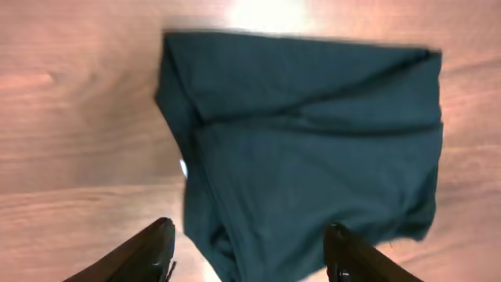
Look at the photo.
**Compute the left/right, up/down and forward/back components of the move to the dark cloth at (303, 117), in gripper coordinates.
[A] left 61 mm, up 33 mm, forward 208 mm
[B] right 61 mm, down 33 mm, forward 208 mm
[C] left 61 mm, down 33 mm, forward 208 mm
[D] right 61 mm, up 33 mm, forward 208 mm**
B

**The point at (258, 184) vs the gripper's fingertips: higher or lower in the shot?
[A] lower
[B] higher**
B

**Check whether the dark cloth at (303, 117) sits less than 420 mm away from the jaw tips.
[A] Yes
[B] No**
A

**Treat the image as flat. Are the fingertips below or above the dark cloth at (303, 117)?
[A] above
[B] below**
B

